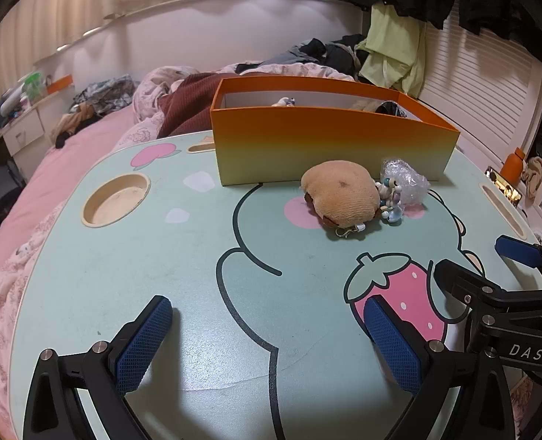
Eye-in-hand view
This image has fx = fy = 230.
Query: I want to know how far the surface at (x=312, y=417) is from the surface at (x=132, y=186). (in cm)
Result: 24.2 cm.
Query: How far does the camera sit from the surface at (x=93, y=306), in cm?
Result: 10.4 cm.
Query: Pick the farther one: the surface at (x=181, y=185) or the surface at (x=312, y=417).
Result: The surface at (x=181, y=185).
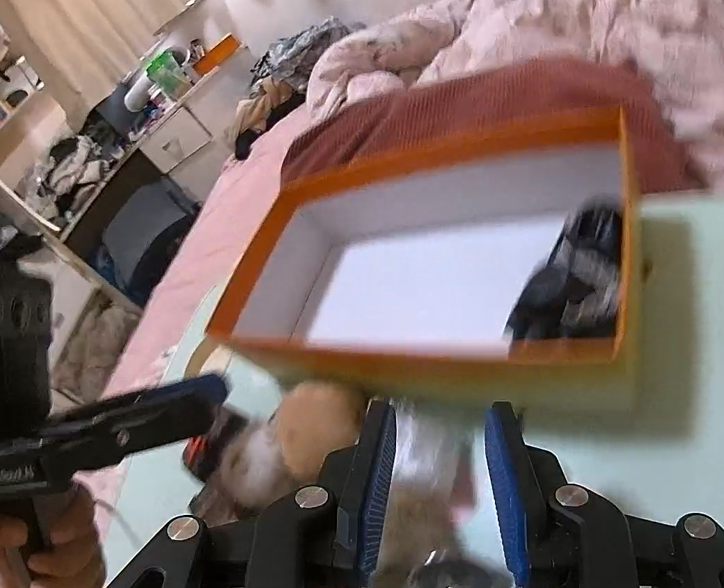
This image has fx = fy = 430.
Query: I want to know how far the surface at (x=532, y=37) is from the surface at (x=252, y=488). (in cm)
Result: 58.0 cm.
Query: How far does the camera sit from the surface at (x=312, y=245), in cm?
Result: 35.0 cm.
Query: Pick the farther one: the surface at (x=198, y=36) or the surface at (x=252, y=488).
Result: The surface at (x=198, y=36).
